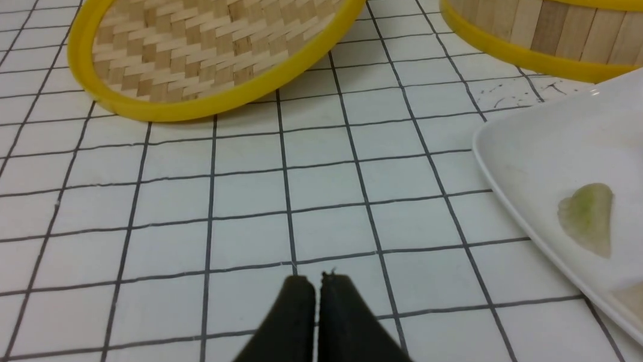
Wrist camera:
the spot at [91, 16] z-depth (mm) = 434
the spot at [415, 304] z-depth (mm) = 266
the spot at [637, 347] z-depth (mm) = 247
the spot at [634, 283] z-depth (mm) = 266
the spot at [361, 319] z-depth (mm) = 94
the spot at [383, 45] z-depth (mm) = 456
